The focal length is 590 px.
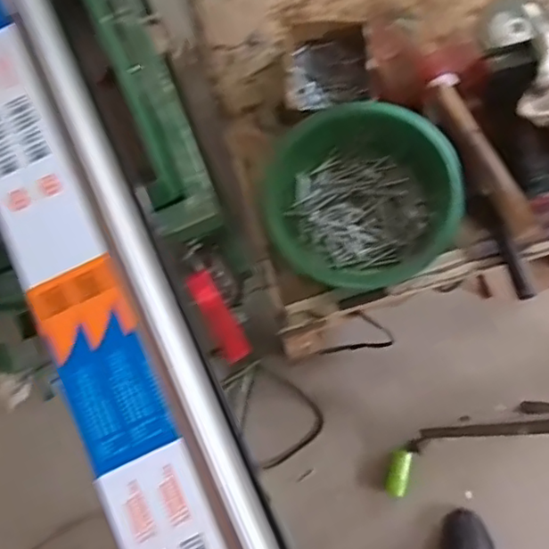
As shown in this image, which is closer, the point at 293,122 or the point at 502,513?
the point at 293,122

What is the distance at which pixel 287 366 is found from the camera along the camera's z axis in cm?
127.2

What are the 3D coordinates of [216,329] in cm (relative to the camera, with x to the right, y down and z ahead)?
(-7.1, 6.7, 71.8)

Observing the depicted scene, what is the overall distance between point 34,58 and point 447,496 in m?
1.14

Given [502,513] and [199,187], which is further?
[502,513]

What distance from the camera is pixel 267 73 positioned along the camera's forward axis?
78.8 cm

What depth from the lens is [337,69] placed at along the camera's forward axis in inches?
30.55

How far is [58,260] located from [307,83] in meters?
0.47

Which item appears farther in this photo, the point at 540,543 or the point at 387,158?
the point at 540,543

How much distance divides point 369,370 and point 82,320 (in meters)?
0.92

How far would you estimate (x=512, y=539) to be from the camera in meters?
1.22

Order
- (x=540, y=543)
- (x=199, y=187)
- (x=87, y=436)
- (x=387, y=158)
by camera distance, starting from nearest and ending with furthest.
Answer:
(x=87, y=436) → (x=199, y=187) → (x=387, y=158) → (x=540, y=543)

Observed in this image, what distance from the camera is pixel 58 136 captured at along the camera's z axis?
479 millimetres

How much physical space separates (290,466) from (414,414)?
0.29m

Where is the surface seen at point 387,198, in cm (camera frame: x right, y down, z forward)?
(13.7, -9.3, 71.4)

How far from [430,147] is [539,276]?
0.47m

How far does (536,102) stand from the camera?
27.15 inches

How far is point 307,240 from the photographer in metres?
0.74

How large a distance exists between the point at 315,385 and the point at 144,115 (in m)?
0.78

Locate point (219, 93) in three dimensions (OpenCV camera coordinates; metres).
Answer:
(-0.073, -0.242, 0.782)

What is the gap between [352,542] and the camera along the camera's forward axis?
1217 mm

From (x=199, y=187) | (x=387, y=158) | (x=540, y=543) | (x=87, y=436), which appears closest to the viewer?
(x=87, y=436)

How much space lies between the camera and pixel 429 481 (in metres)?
1.25
